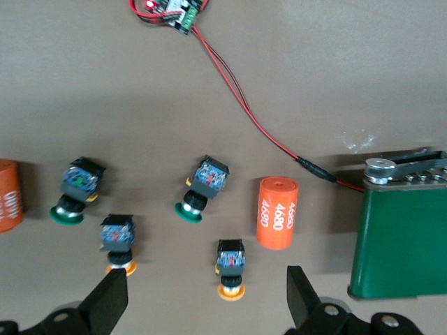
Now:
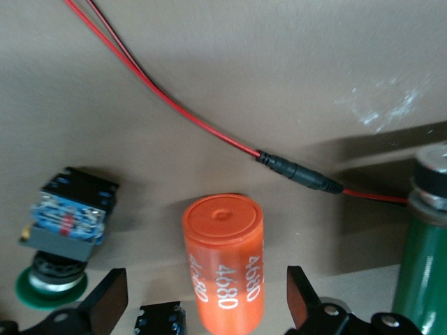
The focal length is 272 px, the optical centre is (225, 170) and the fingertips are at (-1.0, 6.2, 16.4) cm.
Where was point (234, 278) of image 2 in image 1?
[283, 211]
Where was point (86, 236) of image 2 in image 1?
[217, 186]
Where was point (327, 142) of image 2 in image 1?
[330, 155]
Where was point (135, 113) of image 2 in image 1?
[244, 133]
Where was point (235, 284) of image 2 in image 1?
[283, 215]
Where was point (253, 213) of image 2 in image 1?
[293, 185]
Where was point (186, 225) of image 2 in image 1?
[261, 185]
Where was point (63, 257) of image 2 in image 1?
[203, 195]
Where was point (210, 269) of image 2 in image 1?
[273, 206]
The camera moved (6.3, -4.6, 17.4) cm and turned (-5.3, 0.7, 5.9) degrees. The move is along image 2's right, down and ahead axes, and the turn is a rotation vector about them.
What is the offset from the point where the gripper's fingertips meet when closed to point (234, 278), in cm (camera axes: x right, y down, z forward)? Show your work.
Match in image 1: (283, 211)
Lens distortion: small
Without the rotation = (283, 211) rotated by (5.3, -0.7, -5.9) degrees = (282, 180)
Disparity in y = 180 - 278 = -98 px
Pixels from centre = 180 - 170 = 10 px
Depth = (focal length * move down - pixels from centre * move ahead) / disparity = (272 * (-4.6) - 10 * 17.4) / (-98) = (-1251.2 - 174) / (-98) = -1425.2 / (-98) = 14.5 cm
Right of the camera = (x - centre x) * depth / focal length = (234 - 225) * 14.5 / 272 = 0.5 cm
Down from the camera = (y - centre y) * depth / focal length = (278 - 170) * 14.5 / 272 = 5.8 cm
Offset = (right, down, depth) - fingertips = (0.5, 5.8, 14.5) - (-1.0, 6.2, 16.4) = (1.5, -0.4, -1.9) cm
Between the fingers? yes
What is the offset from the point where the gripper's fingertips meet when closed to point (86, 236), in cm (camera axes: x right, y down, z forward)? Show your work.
Match in image 1: (217, 186)
Lens distortion: small
Without the rotation = (217, 186) rotated by (5.3, -0.7, -5.9) degrees = (214, 162)
Disparity in x = 214 - 86 = 128 px
Pixels from centre = 214 - 225 = -11 px
Depth = (focal length * move right - pixels from centre * move ahead) / disparity = (272 * 6.3 - (-11) * 17.4) / 128 = (1713.6 - (-191.4)) / 128 = 1905 / 128 = 14.9 cm
Right of the camera = (x - centre x) * depth / focal length = (86 - 225) * 14.9 / 272 = -7.6 cm
Down from the camera = (y - centre y) * depth / focal length = (236 - 170) * 14.9 / 272 = 3.6 cm
Offset = (right, down, depth) - fingertips = (-7.6, 3.6, 14.9) - (-1.0, 6.2, 16.4) = (-6.6, -2.6, -1.5) cm
Between the fingers? no
